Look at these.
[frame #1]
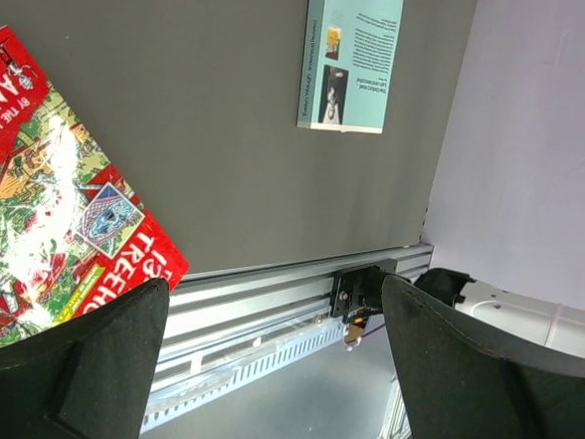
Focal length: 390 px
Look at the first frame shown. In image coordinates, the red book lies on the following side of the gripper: left.
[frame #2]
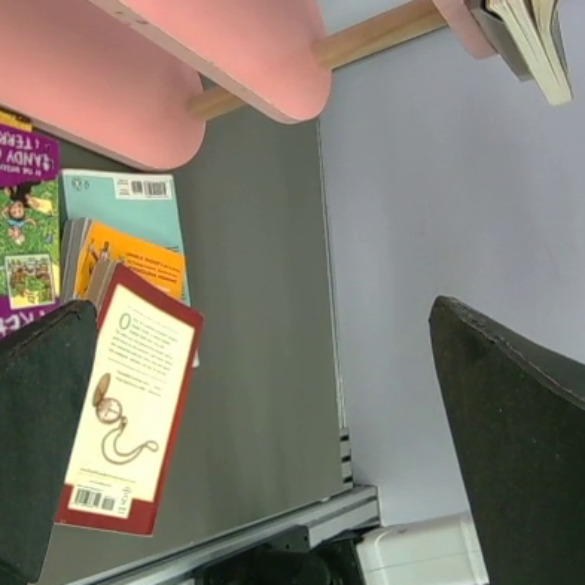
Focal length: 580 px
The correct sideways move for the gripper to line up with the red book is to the left.
